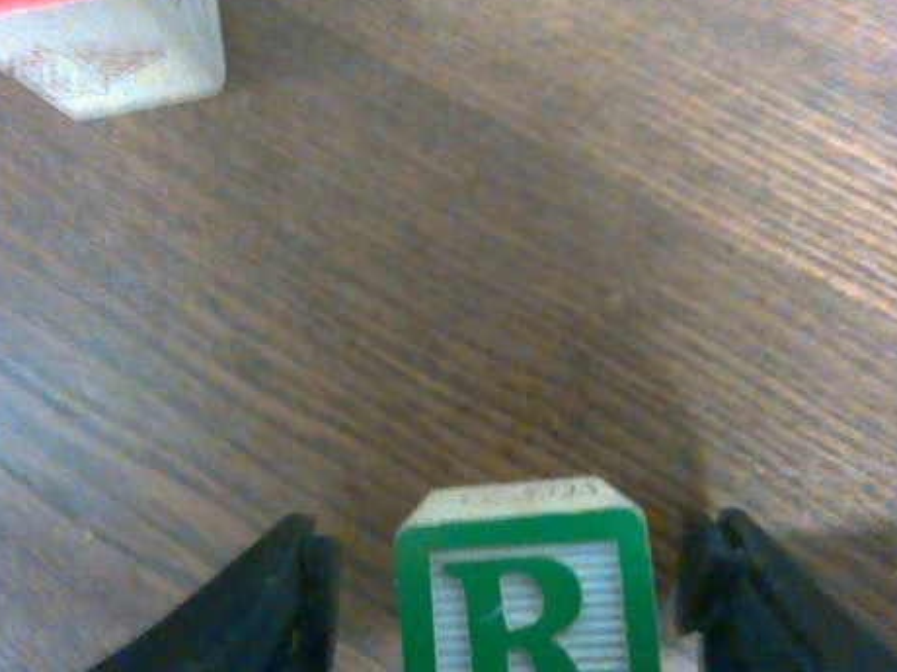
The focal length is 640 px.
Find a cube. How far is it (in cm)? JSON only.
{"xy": [525, 563], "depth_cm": 7.5}
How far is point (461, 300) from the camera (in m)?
0.111
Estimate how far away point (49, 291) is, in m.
0.115
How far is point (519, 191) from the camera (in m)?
0.113
